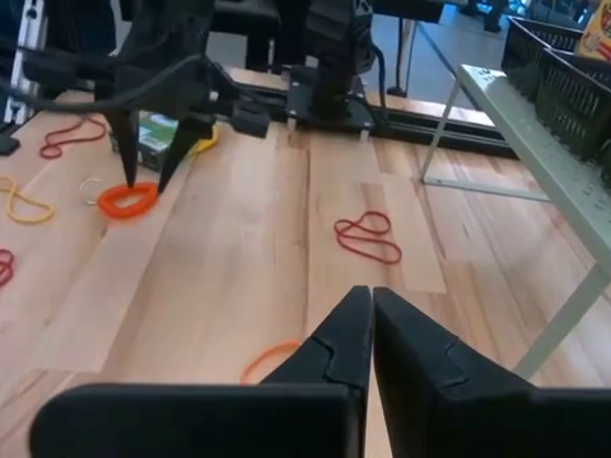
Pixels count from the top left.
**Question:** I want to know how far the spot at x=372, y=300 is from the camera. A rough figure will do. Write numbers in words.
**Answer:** Nine centimetres.

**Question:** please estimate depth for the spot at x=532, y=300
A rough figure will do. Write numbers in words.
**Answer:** Thirty-nine centimetres.

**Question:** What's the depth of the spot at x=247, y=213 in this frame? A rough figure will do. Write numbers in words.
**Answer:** Forty-four centimetres.

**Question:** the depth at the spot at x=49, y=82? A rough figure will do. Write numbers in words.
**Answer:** Thirty-two centimetres.

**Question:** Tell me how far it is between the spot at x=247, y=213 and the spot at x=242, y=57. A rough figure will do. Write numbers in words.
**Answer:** Fifty-nine centimetres.

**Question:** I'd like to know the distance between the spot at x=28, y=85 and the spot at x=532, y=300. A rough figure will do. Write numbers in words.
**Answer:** Sixty-two centimetres.

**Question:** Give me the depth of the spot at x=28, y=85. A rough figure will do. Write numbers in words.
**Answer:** Fifty-one centimetres.

